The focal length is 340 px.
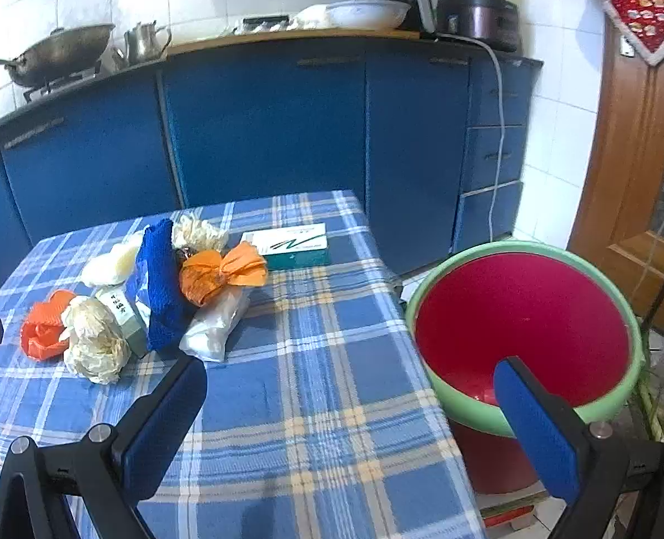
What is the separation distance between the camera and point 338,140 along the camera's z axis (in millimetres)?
782

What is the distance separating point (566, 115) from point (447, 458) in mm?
1290

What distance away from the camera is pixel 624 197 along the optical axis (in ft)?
2.62

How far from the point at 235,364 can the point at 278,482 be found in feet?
0.32

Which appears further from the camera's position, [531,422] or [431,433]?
[431,433]

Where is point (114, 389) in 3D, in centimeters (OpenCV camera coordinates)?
(-17.2, 9.5, 21.6)

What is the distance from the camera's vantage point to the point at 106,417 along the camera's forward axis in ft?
0.64

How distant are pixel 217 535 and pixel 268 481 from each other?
1.83 inches

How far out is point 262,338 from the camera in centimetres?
25.7

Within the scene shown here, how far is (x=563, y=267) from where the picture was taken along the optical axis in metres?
0.33

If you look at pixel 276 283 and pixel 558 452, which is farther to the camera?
pixel 276 283

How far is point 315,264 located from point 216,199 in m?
0.48

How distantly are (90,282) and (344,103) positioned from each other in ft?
2.19

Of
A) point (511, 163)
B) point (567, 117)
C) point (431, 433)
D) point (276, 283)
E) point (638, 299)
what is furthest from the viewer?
point (511, 163)

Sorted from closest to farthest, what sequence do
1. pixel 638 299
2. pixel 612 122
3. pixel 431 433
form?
pixel 431 433 → pixel 612 122 → pixel 638 299

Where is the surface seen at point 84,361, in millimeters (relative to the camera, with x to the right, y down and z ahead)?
(-183, 68, 195)

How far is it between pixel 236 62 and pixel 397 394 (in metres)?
0.66

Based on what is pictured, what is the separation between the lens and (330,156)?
31.27 inches

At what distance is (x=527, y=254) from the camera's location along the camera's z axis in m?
0.36

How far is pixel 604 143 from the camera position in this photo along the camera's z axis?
794 millimetres

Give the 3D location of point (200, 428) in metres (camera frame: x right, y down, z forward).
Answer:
(-0.086, 0.103, 0.193)

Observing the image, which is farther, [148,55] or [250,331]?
[148,55]

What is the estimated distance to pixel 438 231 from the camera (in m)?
1.14
